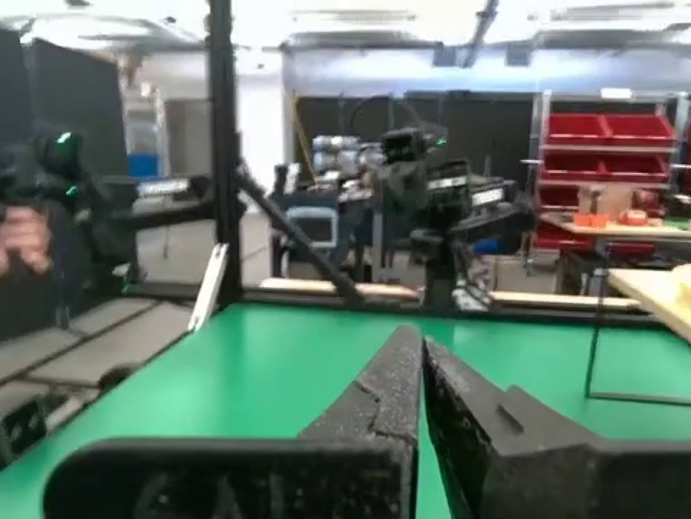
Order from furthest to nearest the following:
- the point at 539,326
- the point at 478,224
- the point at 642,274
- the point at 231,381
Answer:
the point at 478,224
the point at 539,326
the point at 231,381
the point at 642,274

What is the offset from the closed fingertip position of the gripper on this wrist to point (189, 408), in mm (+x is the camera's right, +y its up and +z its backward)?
(-170, -128, -358)

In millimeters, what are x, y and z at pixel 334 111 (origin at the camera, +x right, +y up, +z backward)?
(-94, 1342, -4246)

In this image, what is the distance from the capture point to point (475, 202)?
80.9 centimetres

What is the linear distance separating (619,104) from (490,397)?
447.6cm

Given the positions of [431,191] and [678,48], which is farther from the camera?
[678,48]

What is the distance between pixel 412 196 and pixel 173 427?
36.7cm

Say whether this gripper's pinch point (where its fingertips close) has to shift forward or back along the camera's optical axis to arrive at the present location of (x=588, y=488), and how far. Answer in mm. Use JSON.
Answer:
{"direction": "back", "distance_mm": 73}

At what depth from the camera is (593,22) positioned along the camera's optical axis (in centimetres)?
415.8

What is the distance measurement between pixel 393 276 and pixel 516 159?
1.714 meters

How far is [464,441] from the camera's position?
7.0 centimetres

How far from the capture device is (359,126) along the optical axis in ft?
13.708

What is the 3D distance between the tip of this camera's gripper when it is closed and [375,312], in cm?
64.7

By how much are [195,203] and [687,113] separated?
4254mm

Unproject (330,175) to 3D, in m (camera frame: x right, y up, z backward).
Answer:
(-0.085, 0.492, -2.732)

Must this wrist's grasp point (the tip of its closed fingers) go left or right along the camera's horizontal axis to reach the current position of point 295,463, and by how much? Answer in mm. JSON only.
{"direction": "left", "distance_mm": 20}

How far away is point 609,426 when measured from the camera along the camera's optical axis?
1.430ft

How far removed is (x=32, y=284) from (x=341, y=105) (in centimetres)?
277.0

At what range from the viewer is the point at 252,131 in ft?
15.914

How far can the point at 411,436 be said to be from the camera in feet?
0.199

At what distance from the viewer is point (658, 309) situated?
13.78 inches

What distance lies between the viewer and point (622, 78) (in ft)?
13.881

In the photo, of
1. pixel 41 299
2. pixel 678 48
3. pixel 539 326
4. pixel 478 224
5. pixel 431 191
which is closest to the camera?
pixel 431 191

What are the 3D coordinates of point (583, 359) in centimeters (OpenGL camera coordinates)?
(30.7, -12.9, -58.2)

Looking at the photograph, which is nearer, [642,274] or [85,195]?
[642,274]

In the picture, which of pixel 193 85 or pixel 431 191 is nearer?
pixel 431 191

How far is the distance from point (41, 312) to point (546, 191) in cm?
366.2
